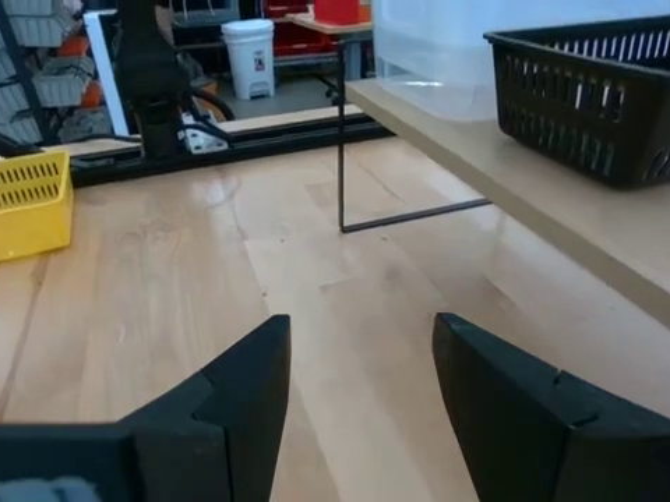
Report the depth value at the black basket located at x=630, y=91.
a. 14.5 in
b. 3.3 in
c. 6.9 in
c. 6.9 in
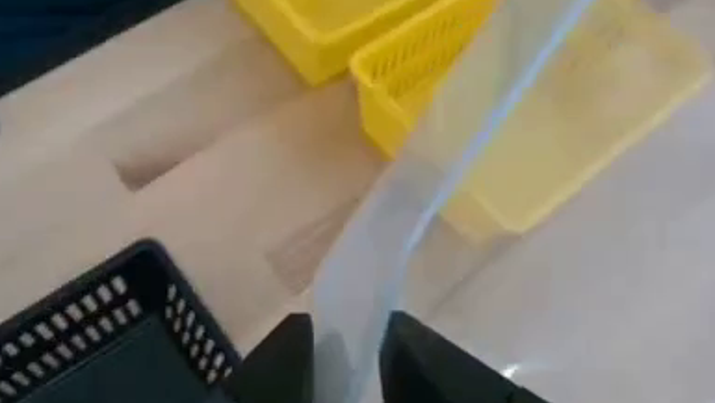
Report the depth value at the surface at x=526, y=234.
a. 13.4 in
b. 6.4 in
a. 13.4 in
